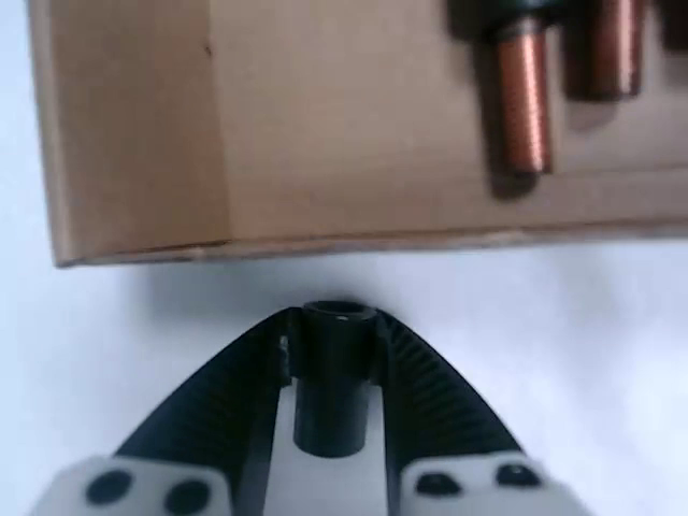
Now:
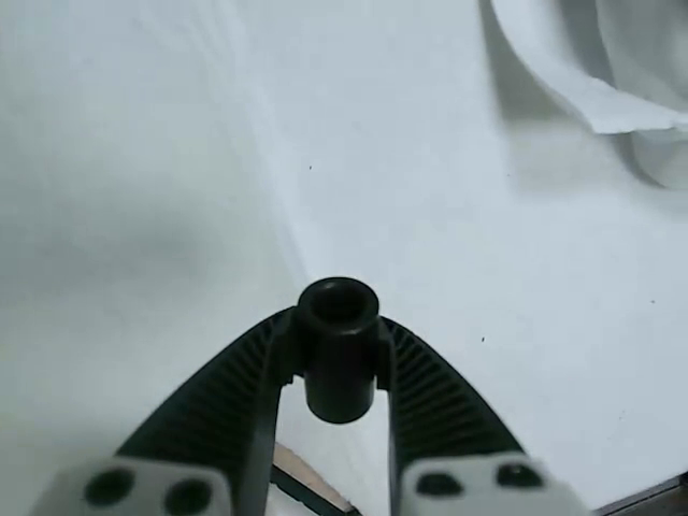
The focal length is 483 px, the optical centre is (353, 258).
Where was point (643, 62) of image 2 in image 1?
out of view
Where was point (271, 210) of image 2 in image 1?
out of view
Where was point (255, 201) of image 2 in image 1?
out of view
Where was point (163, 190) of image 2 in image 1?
out of view
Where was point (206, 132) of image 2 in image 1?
out of view
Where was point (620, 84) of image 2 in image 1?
out of view
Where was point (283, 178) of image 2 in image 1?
out of view
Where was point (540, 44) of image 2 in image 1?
out of view
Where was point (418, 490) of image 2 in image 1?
on the gripper
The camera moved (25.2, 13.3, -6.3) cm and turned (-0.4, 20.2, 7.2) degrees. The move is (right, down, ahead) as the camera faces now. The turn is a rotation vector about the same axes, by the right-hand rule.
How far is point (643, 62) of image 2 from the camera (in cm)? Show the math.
Same point in image 1: out of view, so can't triangulate
Depth ~ 18.5 cm
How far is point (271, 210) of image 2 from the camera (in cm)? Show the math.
Same point in image 1: out of view, so can't triangulate
Depth ~ 20.6 cm
